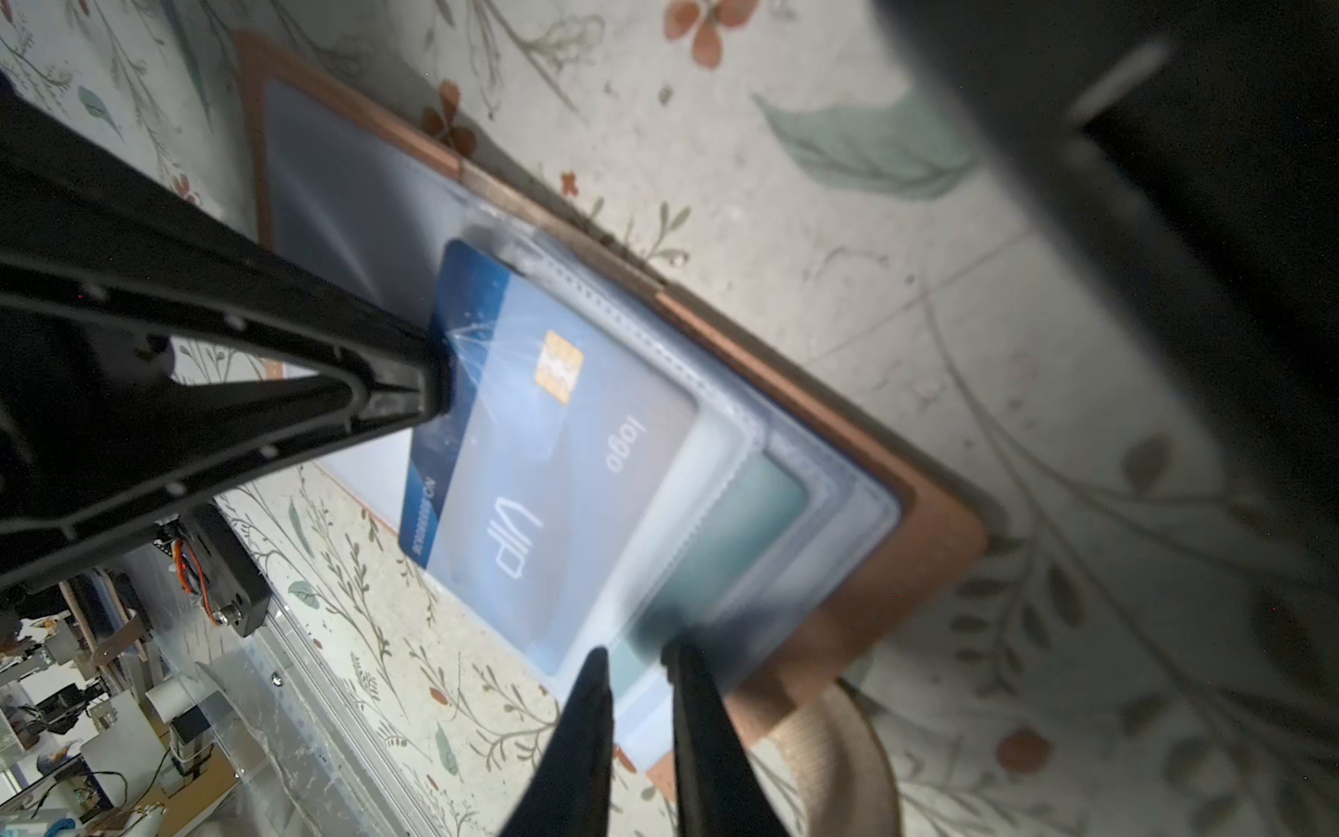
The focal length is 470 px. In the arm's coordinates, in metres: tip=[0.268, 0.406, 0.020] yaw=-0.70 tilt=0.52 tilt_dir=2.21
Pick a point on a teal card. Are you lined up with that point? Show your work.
Teal card: pixel (730, 521)
Going straight down, the gripper lands at: (656, 670)
Gap right in the picture ≈ 0.012 m
Gap up in the picture ≈ 0.037 m
Picture right, in the arm's axes = (cos(yaw), sin(yaw)) = (cos(-0.70), sin(-0.70)) = (0.765, -0.644)
Picture up, in the arm's axes = (-sin(yaw), cos(yaw)) = (0.644, 0.765)
Move = gap right * picture right + gap up * picture up = 0.012 * (0.765, -0.644) + 0.037 * (0.644, 0.765) = (0.033, 0.021) m
Target = tip + move = (0.268, 0.406) + (0.033, 0.021) = (0.301, 0.427) m
Distance to move = sqrt(0.033^2 + 0.021^2) = 0.039 m
Lined up (within 0.02 m)? 0.039 >= 0.02, so no
